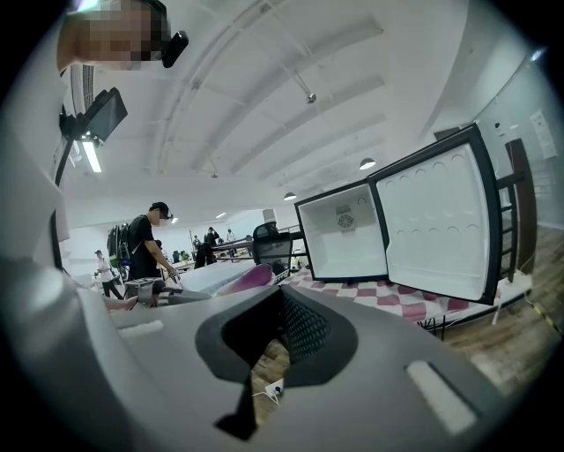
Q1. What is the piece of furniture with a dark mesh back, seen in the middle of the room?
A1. An office chair

Q2. Depth estimate for point (x=352, y=110), please. In metres, please.
A2. Around 2.74 m

Q3. Pick the nearer of the fridge @ (x=345, y=234) and point (x=352, y=137).
A3. The fridge @ (x=345, y=234)

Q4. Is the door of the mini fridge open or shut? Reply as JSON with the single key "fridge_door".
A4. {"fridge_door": "open"}

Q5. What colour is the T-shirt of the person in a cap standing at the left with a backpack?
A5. The person's T-shirt is black.

